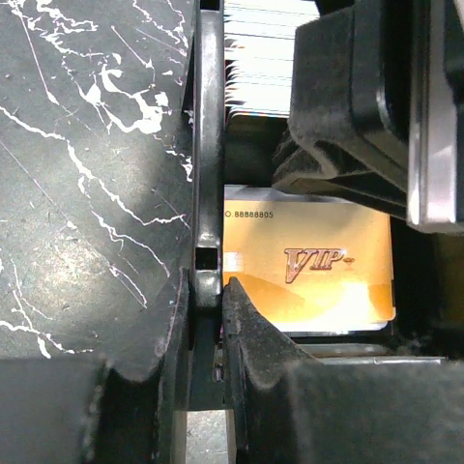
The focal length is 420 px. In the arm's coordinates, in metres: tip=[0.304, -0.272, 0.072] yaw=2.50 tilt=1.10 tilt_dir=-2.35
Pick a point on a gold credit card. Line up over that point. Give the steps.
Gold credit card: at (306, 244)
Spot straight below the gripper: (206, 285)
Gap right in the picture ≈ 0.048 m
Gap up in the picture ≈ 0.020 m
Picture right, in the arm's axes = (cos(yaw), sin(yaw)) = (cos(2.50), sin(2.50)) = (-0.801, 0.598)
Picture up, in the arm's axes = (-sin(yaw), cos(yaw)) = (-0.598, -0.801)
Move = gap right × picture right + gap up × picture up = 0.048 × (-0.801, 0.598) + 0.020 × (-0.598, -0.801) = (-0.050, 0.013) m
New position = tip + move = (0.304, -0.272) + (-0.050, 0.013) = (0.254, -0.259) m
Length of the move = √((-0.050)² + 0.013²) = 0.052 m
Already lined up (within 0.02 m)? 0.052 ≥ 0.02, so no
